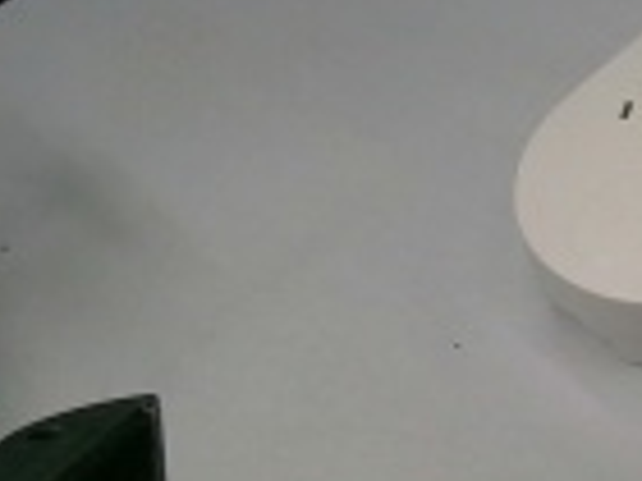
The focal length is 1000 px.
Q: In this image, which is closer: point x=616, y=84 or point x=94, y=203?
A: Point x=616, y=84
Q: In this image, which is closer: point x=488, y=249 or point x=492, y=66?
A: Point x=488, y=249
Q: In this image, which is closer: point x=6, y=190 or point x=116, y=364?
A: Point x=116, y=364
Q: In three-dimensional space, how far apart are point x=488, y=249 and point x=327, y=11 in m? A rough figure will do.
A: Approx. 0.17 m
